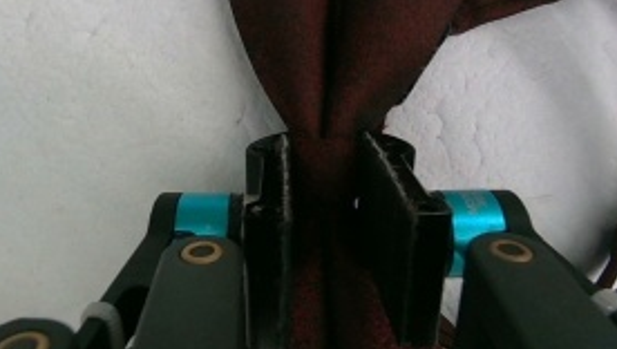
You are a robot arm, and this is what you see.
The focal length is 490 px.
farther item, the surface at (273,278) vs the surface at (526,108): the surface at (526,108)
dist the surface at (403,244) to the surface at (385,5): 0.046 m
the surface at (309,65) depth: 0.085 m
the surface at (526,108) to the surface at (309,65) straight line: 0.068 m
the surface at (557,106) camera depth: 0.127 m
